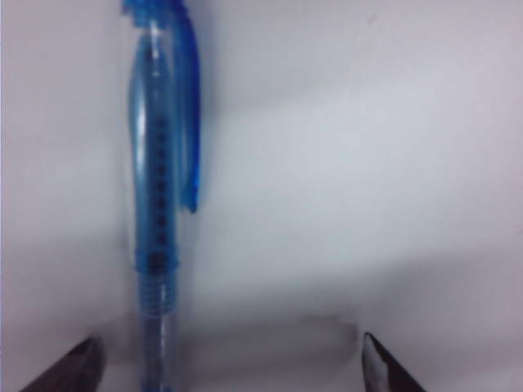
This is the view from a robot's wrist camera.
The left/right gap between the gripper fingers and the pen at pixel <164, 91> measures 0.5 inches to the left.
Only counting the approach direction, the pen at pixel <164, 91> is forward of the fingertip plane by 0.7 inches.
